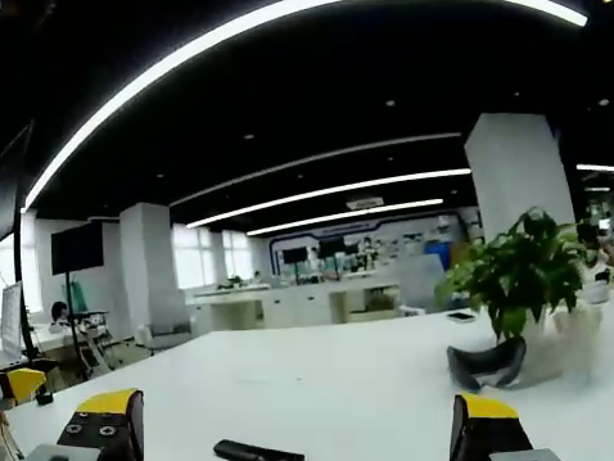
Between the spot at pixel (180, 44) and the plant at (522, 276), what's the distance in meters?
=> It's about 1.86 meters.
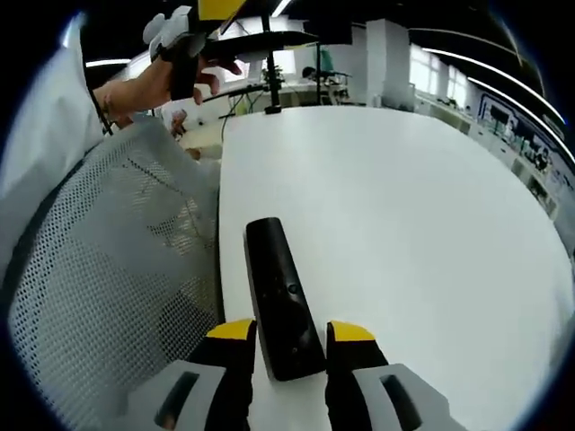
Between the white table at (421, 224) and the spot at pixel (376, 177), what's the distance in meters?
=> It's about 0.11 meters.
